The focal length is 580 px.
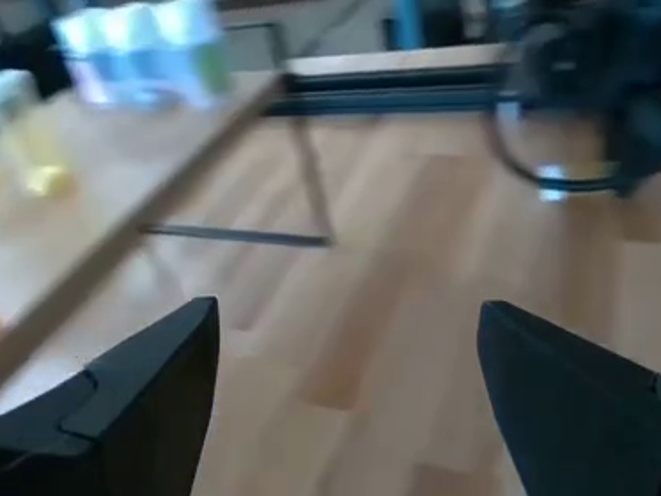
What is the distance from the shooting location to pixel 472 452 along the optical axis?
29.9cm

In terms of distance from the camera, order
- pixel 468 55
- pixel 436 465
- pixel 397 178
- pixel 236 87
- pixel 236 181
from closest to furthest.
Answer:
pixel 436 465 → pixel 236 87 → pixel 397 178 → pixel 236 181 → pixel 468 55

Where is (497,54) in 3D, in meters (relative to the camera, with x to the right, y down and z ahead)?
(0.197, -0.230, 0.678)

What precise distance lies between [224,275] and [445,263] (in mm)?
175

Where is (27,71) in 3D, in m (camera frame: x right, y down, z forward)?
(-1.649, -0.960, 3.012)

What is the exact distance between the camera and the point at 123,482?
0.202 feet

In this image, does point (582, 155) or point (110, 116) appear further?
point (582, 155)

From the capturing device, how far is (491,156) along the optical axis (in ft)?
1.708

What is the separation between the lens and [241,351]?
0.390 meters

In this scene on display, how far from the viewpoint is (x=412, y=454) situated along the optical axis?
30.5 cm

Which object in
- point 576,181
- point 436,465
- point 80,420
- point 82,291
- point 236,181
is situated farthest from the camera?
point 236,181

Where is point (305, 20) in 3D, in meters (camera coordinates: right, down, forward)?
(-0.163, -1.483, 3.675)

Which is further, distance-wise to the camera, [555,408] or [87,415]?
[555,408]

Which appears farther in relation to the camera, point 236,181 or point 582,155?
point 236,181

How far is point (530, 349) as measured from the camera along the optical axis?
3.51 inches

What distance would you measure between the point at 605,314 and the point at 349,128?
36.1 centimetres

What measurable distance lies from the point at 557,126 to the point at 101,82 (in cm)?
40.0

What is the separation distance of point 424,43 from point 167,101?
4.830ft

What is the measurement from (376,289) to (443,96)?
0.287 meters

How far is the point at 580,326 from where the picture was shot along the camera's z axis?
34.7cm

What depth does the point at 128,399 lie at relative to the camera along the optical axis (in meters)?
0.066

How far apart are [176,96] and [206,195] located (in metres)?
0.210

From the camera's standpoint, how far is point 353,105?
65.5 centimetres
